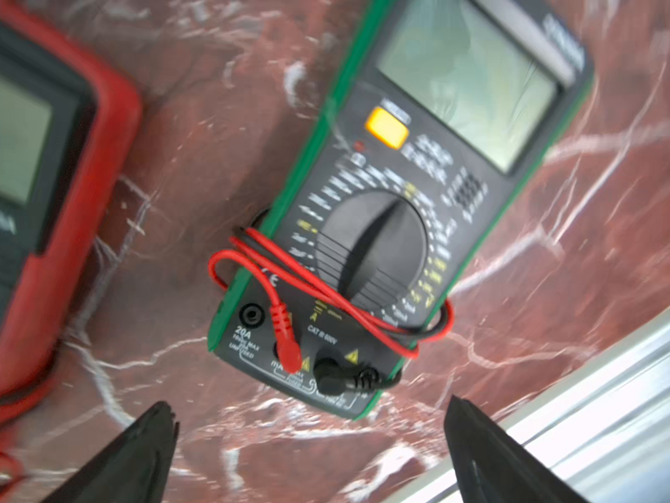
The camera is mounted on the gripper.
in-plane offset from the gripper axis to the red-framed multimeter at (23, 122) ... Left: 94 mm / up: 82 mm.
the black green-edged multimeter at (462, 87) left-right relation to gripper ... Right.
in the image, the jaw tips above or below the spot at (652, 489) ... Above.
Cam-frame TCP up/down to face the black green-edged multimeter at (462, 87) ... Up.
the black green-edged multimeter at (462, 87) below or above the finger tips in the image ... Above.
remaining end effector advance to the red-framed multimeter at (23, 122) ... 38 mm.
